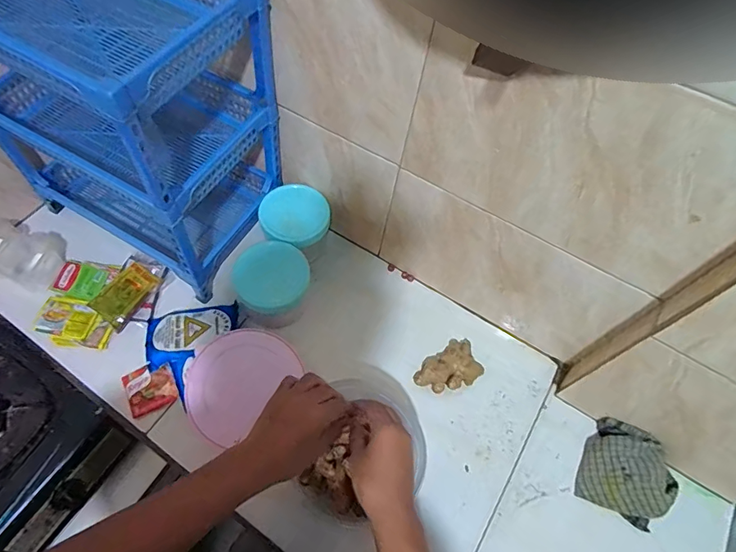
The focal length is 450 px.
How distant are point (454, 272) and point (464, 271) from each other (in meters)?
0.02

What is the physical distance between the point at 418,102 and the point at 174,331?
52.6 cm

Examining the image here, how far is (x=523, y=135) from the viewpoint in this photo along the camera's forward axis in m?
0.54

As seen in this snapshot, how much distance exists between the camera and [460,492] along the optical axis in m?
0.71

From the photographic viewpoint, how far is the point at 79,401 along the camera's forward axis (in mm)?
772

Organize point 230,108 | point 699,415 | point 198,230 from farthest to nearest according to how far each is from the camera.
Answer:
point 198,230
point 230,108
point 699,415

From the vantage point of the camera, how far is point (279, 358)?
733 millimetres

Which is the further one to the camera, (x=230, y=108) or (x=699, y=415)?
(x=230, y=108)

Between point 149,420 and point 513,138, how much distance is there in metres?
0.67

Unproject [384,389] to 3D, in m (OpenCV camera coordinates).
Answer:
(0.025, 0.192, 0.774)

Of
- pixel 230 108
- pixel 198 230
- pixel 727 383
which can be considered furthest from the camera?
pixel 198 230

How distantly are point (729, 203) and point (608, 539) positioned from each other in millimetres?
503

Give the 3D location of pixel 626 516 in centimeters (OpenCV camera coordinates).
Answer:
(37.5, 35.3, 70.3)

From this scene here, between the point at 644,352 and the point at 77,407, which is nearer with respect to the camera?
the point at 644,352

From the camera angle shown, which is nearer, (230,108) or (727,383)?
(727,383)

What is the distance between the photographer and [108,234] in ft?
3.08

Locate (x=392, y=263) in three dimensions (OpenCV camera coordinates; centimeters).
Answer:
(4.4, -2.5, 89.5)

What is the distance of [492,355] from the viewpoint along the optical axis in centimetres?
81.8

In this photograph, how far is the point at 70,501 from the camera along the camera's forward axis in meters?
0.73

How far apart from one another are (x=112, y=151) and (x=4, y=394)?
49.4 cm

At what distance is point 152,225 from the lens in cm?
93.1

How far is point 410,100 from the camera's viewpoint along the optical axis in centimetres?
59.1

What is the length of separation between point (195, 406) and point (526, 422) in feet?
1.73
